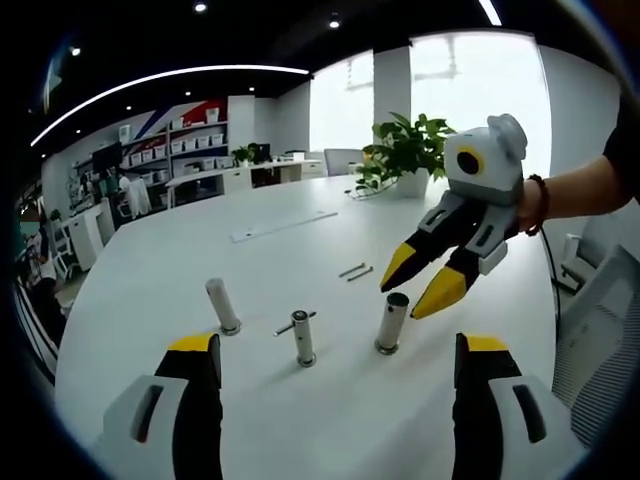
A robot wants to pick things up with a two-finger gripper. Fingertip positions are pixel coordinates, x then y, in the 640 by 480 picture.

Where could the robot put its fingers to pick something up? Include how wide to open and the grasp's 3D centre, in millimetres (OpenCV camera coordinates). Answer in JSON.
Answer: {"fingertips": [[205, 313], [239, 300]], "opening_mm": 42, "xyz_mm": [-116, 67, 194]}

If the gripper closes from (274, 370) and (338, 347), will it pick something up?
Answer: No

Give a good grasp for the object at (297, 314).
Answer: [[269, 349], [327, 332]]

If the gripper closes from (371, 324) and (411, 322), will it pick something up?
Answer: Yes

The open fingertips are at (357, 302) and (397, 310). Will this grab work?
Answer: No

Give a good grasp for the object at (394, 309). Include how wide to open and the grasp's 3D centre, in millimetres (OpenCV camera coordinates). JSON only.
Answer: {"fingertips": [[371, 318], [413, 328]], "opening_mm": 41, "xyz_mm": [55, 74, 179]}

